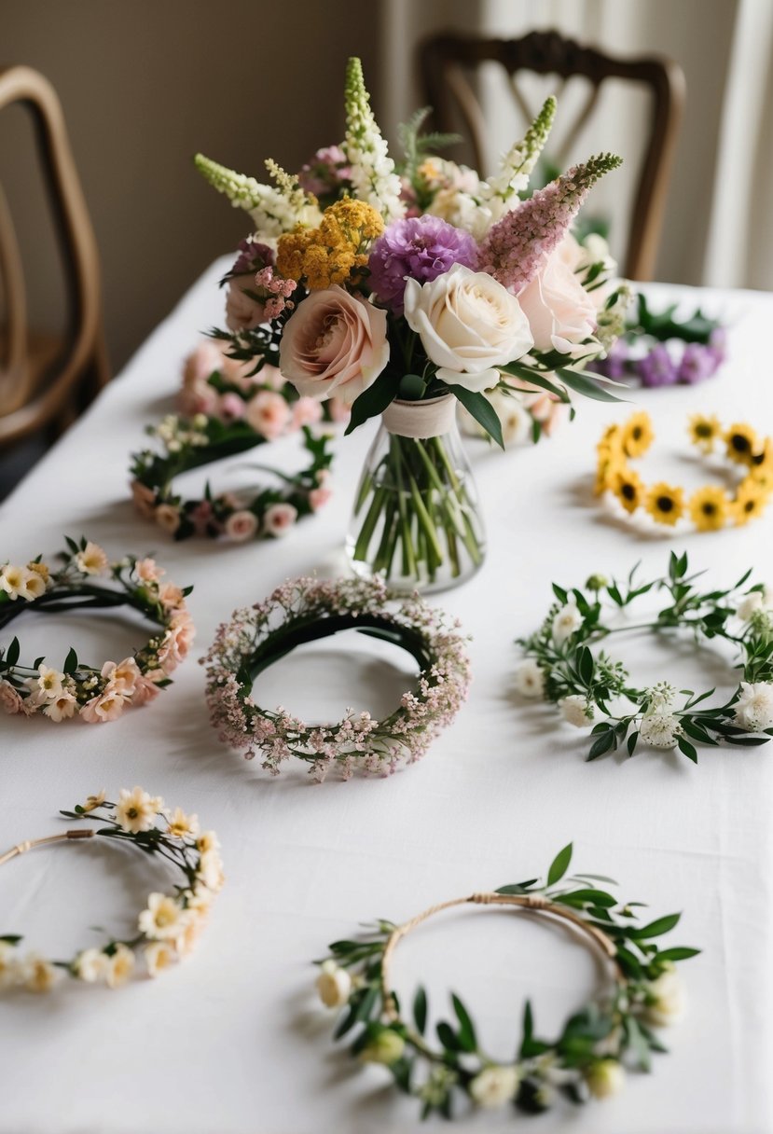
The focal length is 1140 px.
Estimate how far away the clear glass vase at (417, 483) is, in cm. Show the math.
Endpoints: (424, 400), (424, 595)
Actual size ~ 19.5 cm
Size in the image = 595 - 400 = 195 px
Distance = focal length * actual size / size in the image = 1140 * 19.5 / 195 = 114.0 cm
